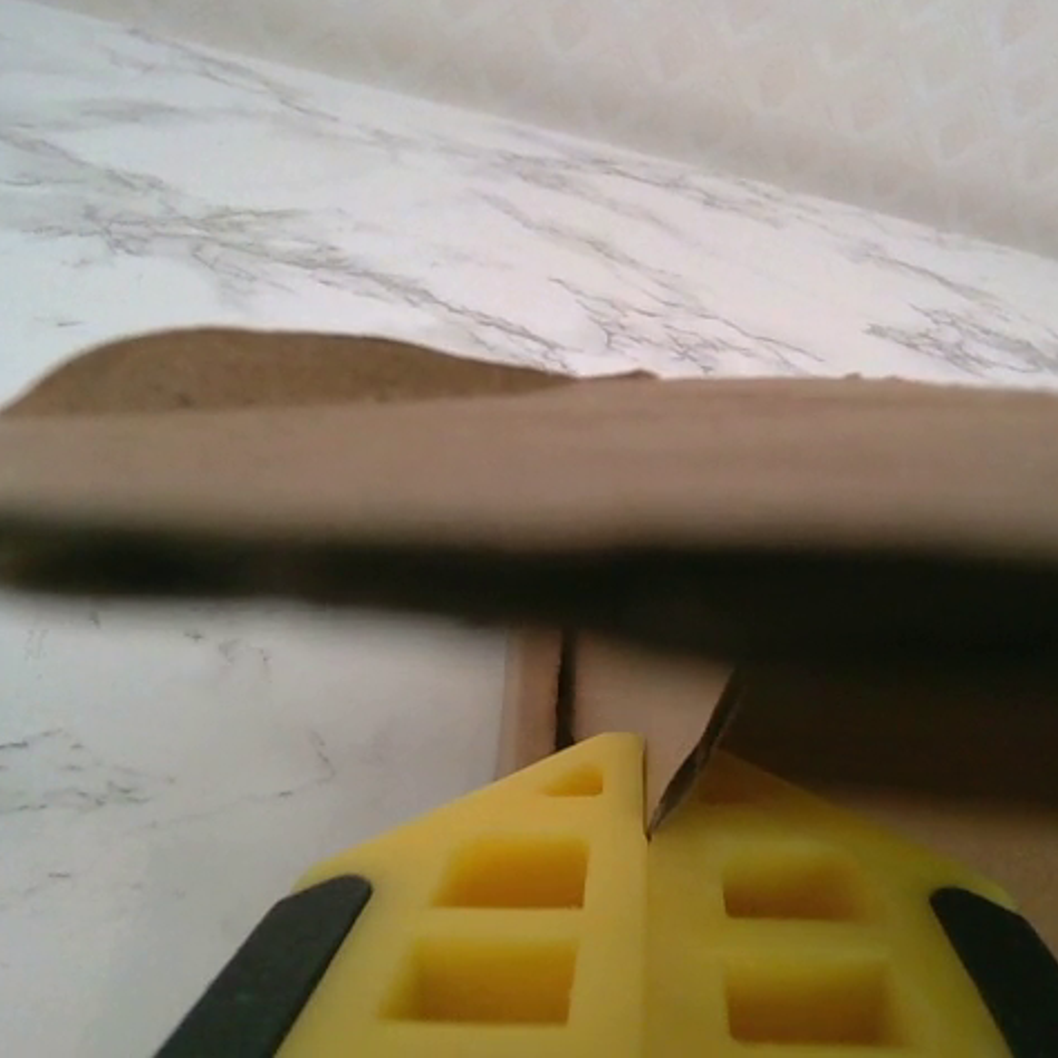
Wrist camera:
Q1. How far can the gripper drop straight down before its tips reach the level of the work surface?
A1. ~3.6 in

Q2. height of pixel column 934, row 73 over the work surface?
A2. ~3.2 in

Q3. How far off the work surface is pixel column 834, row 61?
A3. ~2.8 in

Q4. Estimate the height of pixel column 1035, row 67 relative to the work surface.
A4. ~3.9 in

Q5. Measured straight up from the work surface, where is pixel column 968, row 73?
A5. ~3.4 in

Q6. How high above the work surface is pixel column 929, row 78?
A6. ~3.0 in

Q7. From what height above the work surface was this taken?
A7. ~6.8 in

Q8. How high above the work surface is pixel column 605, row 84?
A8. ~0.9 in

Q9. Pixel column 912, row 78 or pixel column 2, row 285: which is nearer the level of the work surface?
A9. pixel column 2, row 285

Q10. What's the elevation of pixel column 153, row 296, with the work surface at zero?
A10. ~0.0 in

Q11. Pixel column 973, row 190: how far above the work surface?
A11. ~0.8 in

